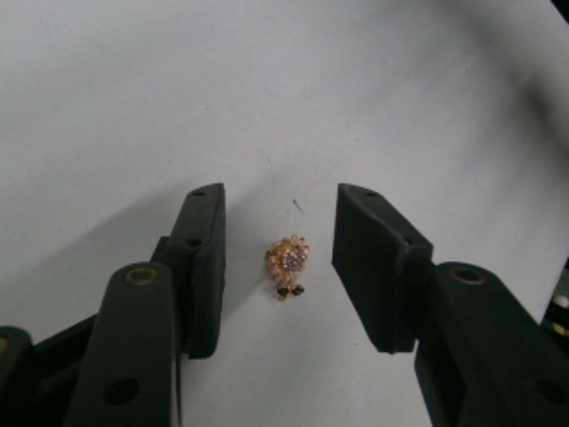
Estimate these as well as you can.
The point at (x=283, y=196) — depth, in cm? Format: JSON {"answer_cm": 13.7}
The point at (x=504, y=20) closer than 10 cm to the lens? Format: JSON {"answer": false}
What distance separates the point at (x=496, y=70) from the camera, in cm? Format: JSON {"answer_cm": 23.7}
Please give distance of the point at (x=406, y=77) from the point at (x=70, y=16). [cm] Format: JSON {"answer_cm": 14.7}
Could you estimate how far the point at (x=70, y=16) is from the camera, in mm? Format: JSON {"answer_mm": 113}
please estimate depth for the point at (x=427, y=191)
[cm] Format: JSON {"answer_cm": 17.8}
